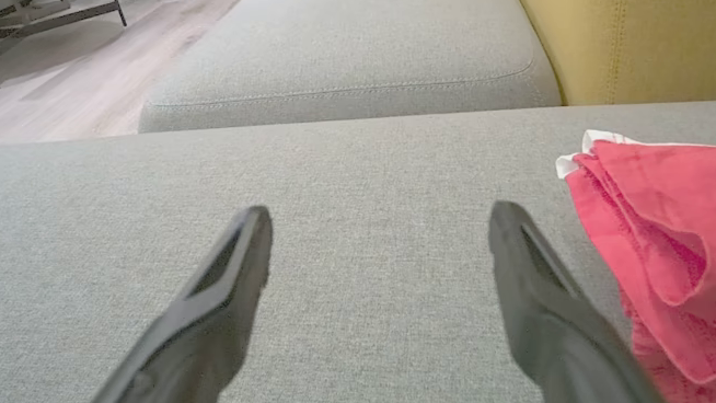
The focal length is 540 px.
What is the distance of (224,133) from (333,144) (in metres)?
0.13

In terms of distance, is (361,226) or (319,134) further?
(319,134)

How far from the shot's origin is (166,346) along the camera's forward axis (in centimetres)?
7.5

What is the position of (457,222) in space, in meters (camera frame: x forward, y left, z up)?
(0.328, -0.061, -0.013)

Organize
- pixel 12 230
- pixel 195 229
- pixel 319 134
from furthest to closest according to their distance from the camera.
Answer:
pixel 319 134 > pixel 12 230 > pixel 195 229

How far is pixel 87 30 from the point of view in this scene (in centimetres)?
256.7

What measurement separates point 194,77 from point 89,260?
432 mm

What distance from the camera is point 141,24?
253.8 cm

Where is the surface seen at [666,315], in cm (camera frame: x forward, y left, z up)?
(18.6, -10.8, -4.0)

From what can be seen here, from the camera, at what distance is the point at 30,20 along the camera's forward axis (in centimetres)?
268.9

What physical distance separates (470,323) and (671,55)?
43.1cm

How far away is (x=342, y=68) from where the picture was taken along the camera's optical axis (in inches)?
26.78

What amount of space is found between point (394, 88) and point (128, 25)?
90.68 inches

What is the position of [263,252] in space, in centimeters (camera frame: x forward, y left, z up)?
(9.9, 1.7, -0.9)

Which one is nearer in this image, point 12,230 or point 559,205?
point 559,205

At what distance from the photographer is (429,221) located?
1.088 feet

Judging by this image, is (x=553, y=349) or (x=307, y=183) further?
(x=307, y=183)

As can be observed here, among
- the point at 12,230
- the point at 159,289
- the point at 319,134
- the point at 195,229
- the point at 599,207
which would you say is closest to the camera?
the point at 599,207

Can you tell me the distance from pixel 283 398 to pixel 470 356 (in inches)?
3.46

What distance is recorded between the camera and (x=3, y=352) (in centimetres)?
30.3

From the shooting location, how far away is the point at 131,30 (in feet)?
8.04

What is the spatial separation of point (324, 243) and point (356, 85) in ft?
1.21

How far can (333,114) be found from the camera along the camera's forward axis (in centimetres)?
67.1
